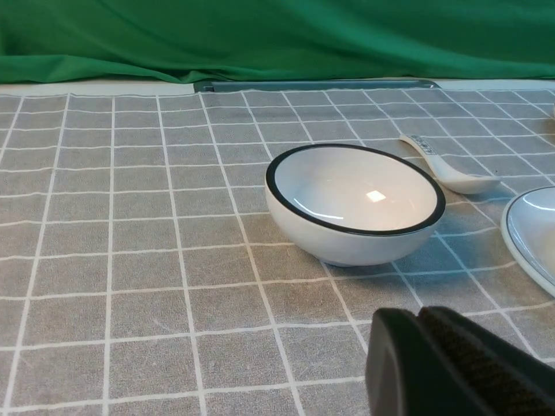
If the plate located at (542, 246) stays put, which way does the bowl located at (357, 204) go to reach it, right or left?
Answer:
Right
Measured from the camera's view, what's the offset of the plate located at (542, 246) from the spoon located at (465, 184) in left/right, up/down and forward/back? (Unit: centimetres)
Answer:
2.6cm to the right, then 4.7cm down, then 5.7cm back
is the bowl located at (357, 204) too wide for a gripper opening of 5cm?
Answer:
Yes
